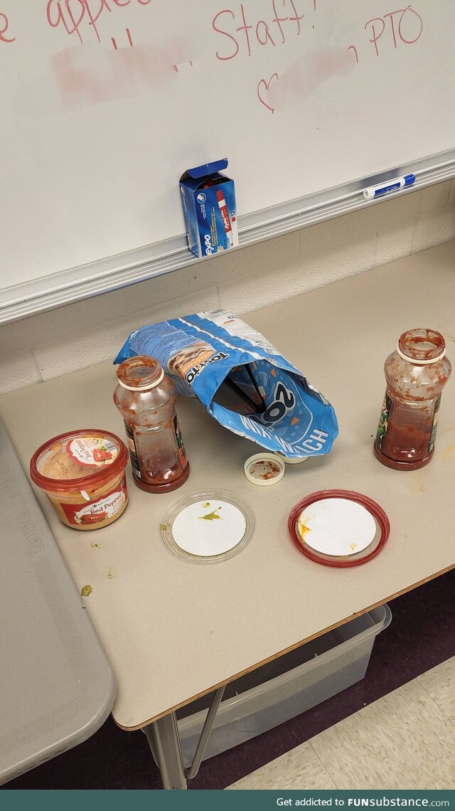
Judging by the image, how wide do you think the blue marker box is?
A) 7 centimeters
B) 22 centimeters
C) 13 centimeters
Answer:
A
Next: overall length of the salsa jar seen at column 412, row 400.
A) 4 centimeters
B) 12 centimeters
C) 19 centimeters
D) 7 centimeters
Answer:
C
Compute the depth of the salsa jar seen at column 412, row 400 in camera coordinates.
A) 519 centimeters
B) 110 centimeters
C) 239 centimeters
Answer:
B
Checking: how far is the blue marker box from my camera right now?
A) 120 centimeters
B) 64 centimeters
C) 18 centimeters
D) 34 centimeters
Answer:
A
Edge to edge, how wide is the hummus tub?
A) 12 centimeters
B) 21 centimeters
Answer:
A
